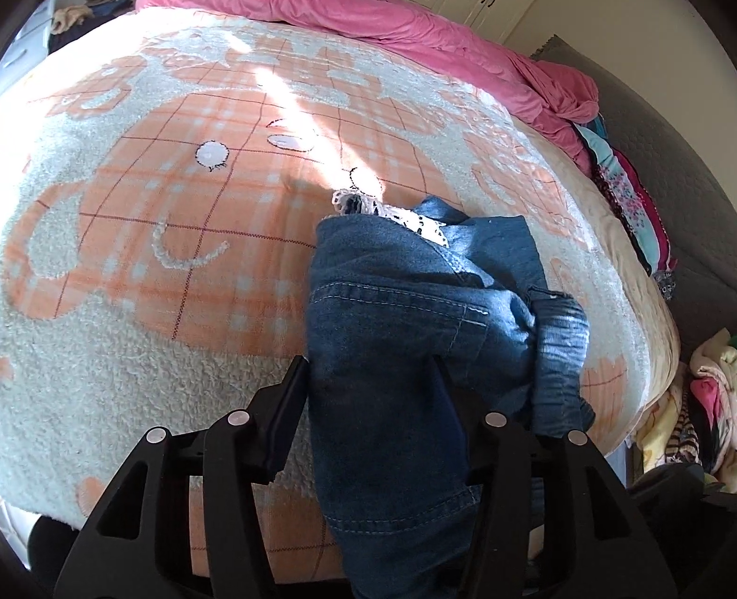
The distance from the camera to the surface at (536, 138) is 24.9 in.
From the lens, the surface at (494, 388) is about 4.3 in away.
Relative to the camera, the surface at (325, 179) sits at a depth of 7.4 in.
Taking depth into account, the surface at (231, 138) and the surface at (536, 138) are 32.1 in apart.
